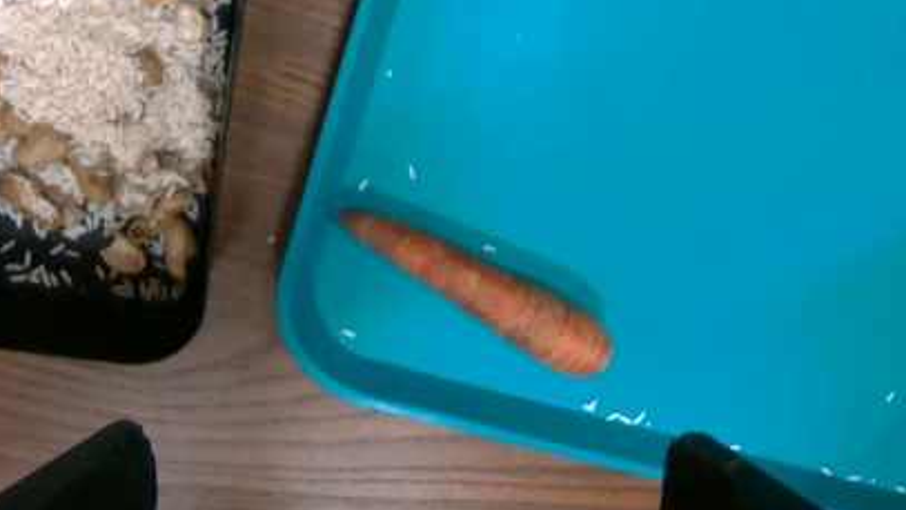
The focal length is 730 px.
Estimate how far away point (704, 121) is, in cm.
29.9
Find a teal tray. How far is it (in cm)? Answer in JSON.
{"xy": [733, 65], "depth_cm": 29.5}
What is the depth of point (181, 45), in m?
0.265
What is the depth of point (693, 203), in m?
0.306
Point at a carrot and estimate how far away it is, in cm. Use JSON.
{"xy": [555, 332], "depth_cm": 28.7}
